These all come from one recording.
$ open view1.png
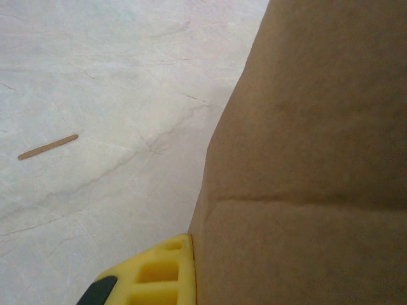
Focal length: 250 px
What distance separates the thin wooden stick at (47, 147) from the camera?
roughly 17.5cm
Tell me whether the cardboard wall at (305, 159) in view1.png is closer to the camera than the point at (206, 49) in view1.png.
yes
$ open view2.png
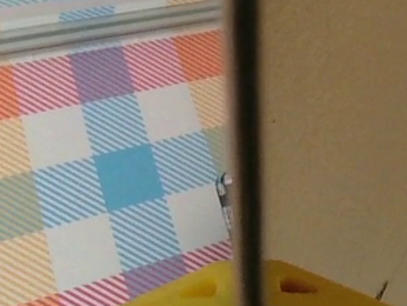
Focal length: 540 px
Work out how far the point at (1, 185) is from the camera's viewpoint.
roughly 78.8cm
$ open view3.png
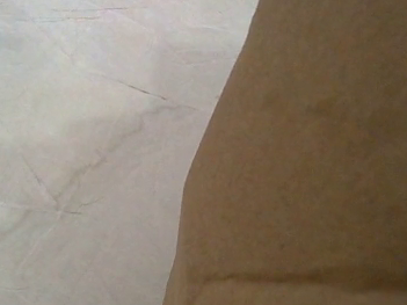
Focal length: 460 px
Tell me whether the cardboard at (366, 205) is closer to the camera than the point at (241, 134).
yes
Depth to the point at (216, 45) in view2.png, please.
roughly 93.2cm
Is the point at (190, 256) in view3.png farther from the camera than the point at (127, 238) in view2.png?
no
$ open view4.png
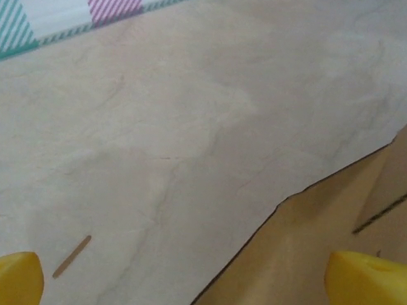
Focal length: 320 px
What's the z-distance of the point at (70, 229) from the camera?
roughly 25.8cm
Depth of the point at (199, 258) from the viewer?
roughly 24.9cm
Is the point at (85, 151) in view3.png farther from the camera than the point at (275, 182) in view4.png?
no
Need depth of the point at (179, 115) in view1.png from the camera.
roughly 20.7cm
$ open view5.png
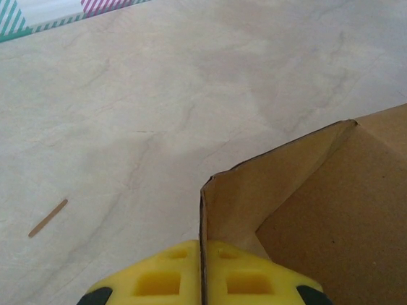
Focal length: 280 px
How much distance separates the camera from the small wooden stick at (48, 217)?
roughly 23.8cm
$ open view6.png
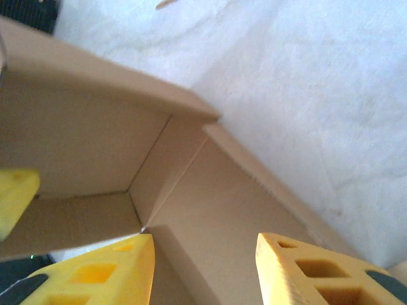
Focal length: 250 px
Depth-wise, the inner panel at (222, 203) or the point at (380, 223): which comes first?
the point at (380, 223)
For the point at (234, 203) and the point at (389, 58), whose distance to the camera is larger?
the point at (234, 203)
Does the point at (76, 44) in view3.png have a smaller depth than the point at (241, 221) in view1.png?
no
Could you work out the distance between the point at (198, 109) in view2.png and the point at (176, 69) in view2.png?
roughly 7.9cm
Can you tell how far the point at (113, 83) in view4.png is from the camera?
roughly 37.6cm
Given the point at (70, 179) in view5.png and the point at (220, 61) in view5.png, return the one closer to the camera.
the point at (70, 179) in view5.png
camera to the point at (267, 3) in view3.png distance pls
roughly 7.6cm
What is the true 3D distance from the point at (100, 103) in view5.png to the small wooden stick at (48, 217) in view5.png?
roughly 14.2cm
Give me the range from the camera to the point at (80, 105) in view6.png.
roughly 17.3cm
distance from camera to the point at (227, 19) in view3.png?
roughly 24.7cm
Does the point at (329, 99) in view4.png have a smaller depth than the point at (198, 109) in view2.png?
yes
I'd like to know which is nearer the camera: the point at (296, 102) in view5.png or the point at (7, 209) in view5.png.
the point at (7, 209) in view5.png
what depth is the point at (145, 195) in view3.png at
roughly 16.5cm
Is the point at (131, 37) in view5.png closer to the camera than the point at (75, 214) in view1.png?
no
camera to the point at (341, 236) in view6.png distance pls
roughly 16.3cm
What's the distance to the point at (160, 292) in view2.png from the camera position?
roughly 8.2cm
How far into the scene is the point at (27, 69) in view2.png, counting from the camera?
roughly 84.8cm
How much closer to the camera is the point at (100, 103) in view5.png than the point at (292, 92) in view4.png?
5.3cm
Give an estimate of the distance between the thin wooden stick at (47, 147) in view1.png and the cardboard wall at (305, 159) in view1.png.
roughly 17.9cm
